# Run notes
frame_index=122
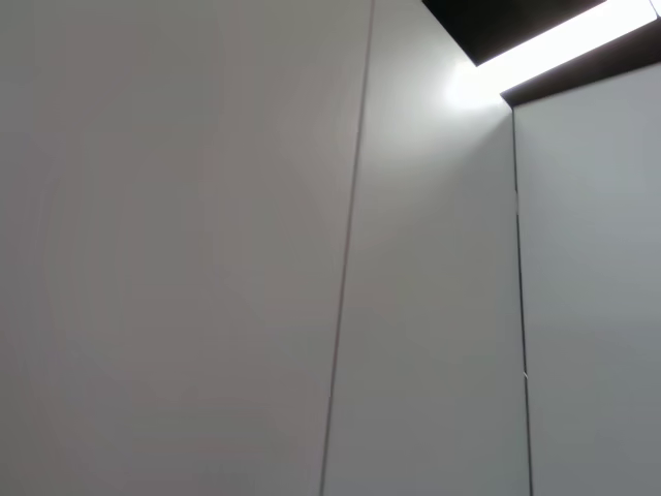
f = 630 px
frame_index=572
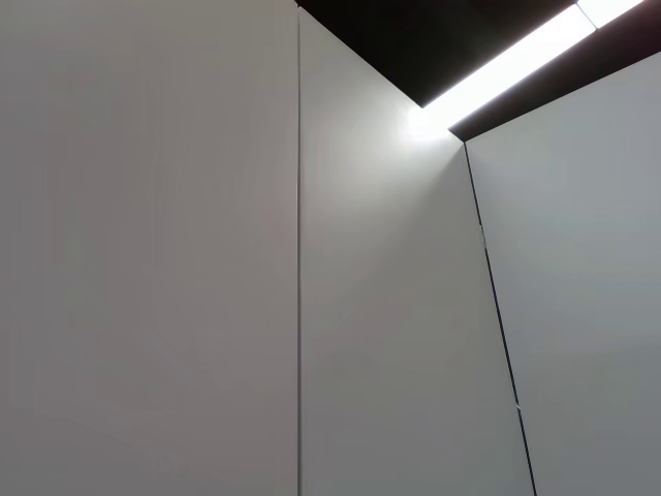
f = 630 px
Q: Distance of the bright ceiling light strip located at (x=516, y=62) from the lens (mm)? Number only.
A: 2338
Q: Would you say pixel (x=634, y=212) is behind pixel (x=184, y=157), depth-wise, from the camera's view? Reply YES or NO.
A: YES.
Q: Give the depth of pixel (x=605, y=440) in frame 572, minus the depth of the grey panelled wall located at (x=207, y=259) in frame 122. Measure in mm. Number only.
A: 291
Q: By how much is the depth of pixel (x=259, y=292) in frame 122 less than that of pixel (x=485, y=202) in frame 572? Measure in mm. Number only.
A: 504
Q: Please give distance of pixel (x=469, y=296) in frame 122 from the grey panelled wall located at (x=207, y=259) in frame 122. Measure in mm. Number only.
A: 475
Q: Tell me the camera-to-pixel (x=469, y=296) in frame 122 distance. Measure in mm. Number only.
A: 876
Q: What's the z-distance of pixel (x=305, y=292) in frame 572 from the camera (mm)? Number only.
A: 618
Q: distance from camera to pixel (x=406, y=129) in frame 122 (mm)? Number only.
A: 828
